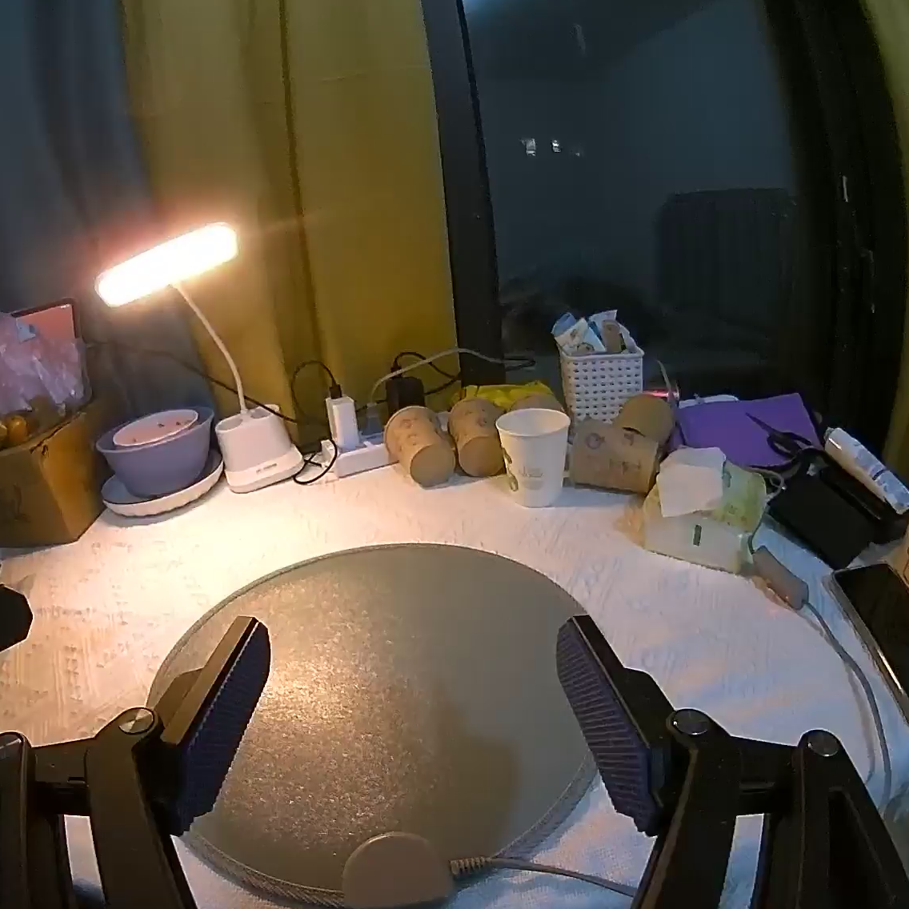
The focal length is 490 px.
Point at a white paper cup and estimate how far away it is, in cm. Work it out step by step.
Location: (541, 463)
Edges: (505, 457), (566, 457)
Apparent span = 566 - 505 = 61 px
Real span: about 5.9 cm
Depth = focal length * real span / apparent span = 490 * 5.9 / 61 = 47.4 cm
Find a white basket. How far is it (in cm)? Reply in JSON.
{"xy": [599, 384], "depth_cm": 56.1}
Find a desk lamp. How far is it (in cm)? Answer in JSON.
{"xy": [261, 456], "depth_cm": 63.2}
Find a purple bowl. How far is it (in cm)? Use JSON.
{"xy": [159, 467], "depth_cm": 54.7}
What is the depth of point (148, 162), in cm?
44.0
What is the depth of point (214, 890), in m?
0.174
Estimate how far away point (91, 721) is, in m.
0.274
